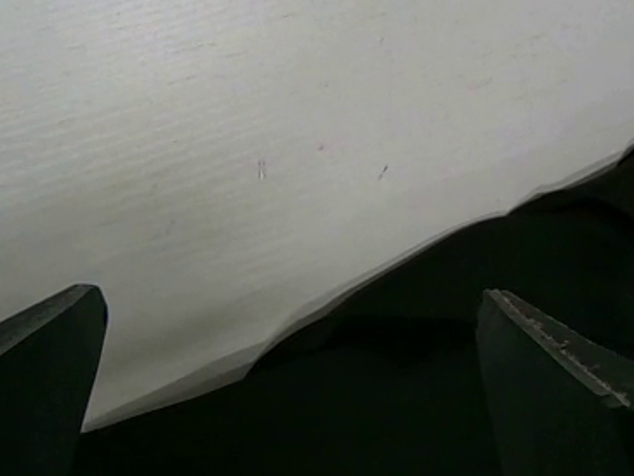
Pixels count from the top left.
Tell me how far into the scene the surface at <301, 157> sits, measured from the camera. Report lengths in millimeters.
262 mm
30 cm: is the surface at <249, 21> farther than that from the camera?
nope
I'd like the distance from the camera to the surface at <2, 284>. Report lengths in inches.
9.0 in
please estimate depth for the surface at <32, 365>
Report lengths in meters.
0.113 m
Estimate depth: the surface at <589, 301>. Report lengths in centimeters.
32.1 cm
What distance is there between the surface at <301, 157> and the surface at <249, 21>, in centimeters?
5.4 cm
